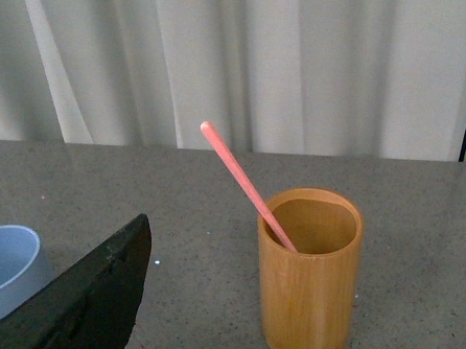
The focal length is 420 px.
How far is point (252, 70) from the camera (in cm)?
60.6
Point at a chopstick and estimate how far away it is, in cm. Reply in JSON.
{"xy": [245, 183], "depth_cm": 30.7}
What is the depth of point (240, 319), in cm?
39.4
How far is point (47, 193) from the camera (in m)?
0.577
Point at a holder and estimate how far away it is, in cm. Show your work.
Pixel: (310, 297)
Endpoints: (260, 277), (356, 277)
Span in pixels = 356 − 260 = 96 px
Physical span ≈ 7.5 cm
Distance from the camera = focal length × physical span ÷ span in pixels = 420 × 7.5 ÷ 96 = 32.8 cm
